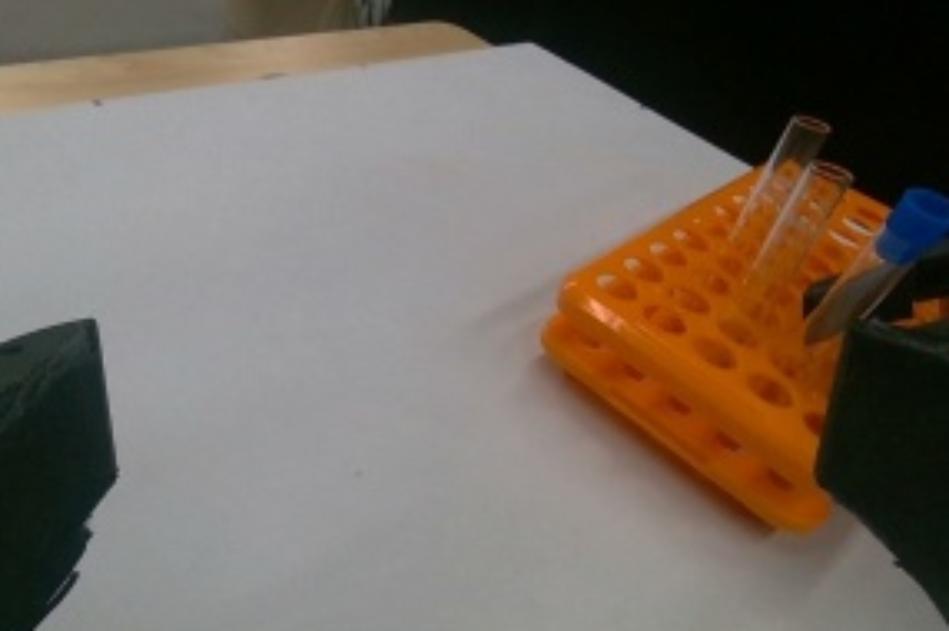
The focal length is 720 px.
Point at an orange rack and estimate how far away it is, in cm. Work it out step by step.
Position in the image: (701, 373)
Endpoints: (560, 310), (808, 357)
Span in pixels = √((808 - 560)² + (357 - 310)²) = 252 px
Physical span ≈ 9.7 cm
Distance = focal length × physical span / span in pixels = 720 × 9.7 / 252 = 27.7 cm
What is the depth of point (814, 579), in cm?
26.2
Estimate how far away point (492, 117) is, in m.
0.504
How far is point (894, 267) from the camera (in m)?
0.226
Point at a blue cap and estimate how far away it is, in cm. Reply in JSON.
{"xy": [924, 217], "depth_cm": 21.2}
